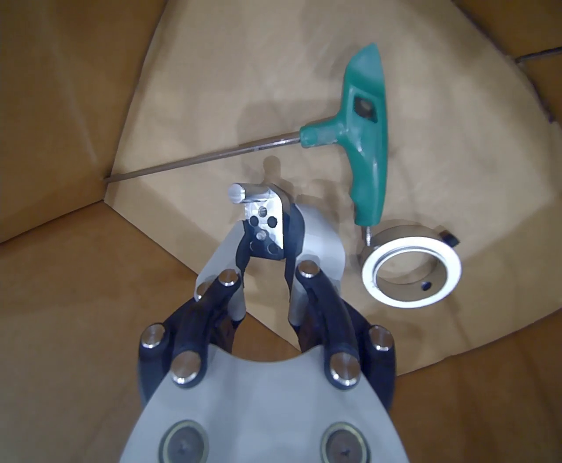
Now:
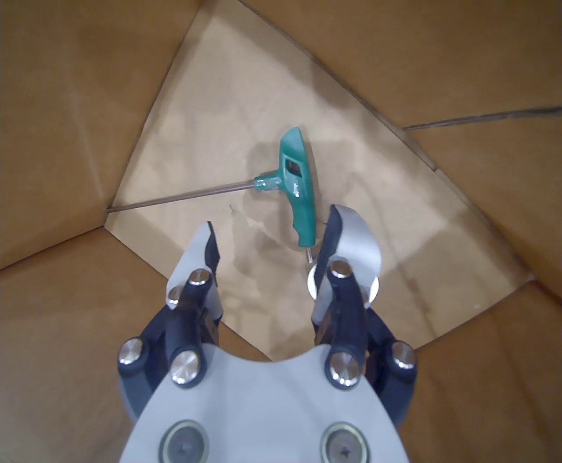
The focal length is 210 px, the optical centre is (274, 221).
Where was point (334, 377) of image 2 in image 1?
on the gripper
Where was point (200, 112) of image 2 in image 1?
[223, 34]
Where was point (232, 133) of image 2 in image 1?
[268, 63]
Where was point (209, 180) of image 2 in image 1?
[234, 135]
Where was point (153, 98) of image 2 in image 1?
[157, 20]
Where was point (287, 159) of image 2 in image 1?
[356, 95]
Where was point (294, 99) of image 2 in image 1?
[366, 7]
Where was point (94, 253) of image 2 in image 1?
[93, 232]
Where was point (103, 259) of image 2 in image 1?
[105, 240]
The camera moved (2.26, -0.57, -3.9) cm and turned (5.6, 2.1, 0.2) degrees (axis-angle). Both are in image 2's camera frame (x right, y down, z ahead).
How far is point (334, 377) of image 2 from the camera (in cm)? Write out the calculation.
Match in image 1: it moves with the camera, so can't triangulate
Estimated depth: about 5.3 cm
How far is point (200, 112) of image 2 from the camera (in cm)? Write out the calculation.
Match in image 1: (223, 34)
Lens distortion: too large to triangulate
Estimated depth: about 14.2 cm
